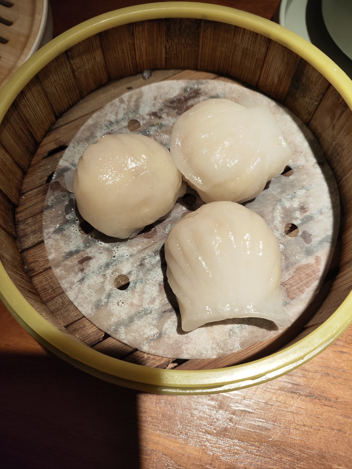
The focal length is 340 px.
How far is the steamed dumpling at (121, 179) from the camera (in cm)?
15.3
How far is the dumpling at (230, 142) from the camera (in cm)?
16.2
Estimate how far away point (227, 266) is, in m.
0.129
